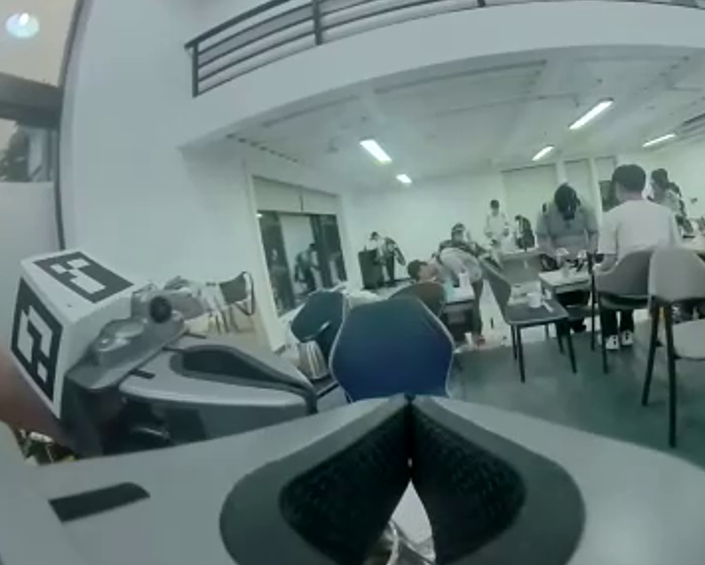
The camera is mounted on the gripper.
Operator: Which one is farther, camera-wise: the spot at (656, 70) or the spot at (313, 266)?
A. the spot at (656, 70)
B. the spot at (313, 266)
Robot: B
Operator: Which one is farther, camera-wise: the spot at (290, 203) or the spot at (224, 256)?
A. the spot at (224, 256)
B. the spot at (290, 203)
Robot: B
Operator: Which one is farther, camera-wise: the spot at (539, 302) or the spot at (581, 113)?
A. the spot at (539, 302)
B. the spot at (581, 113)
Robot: B
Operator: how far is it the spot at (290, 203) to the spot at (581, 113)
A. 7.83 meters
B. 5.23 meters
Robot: B
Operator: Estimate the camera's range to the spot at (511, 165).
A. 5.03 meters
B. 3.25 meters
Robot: A
